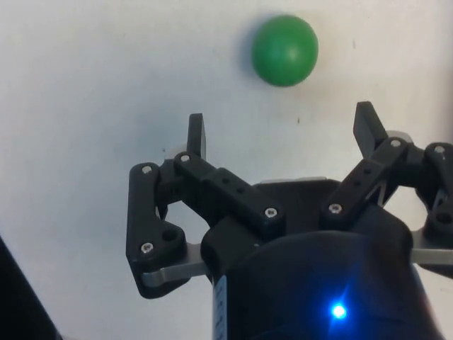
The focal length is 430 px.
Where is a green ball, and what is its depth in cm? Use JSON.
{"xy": [285, 42], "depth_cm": 25.7}
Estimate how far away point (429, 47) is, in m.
0.301
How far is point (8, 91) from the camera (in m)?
0.331
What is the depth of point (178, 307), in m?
0.510
